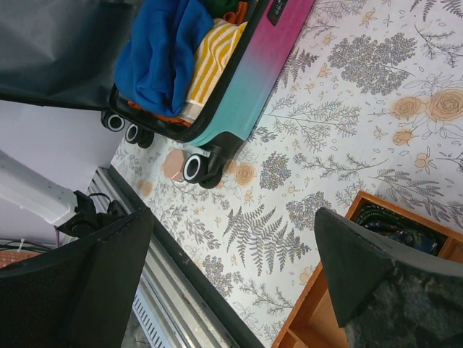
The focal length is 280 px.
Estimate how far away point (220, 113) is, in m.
0.423
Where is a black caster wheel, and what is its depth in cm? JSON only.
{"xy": [195, 168], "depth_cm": 50.0}
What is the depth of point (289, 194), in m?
0.414
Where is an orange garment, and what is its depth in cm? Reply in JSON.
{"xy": [232, 17], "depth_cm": 51.9}
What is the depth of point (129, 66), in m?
0.515
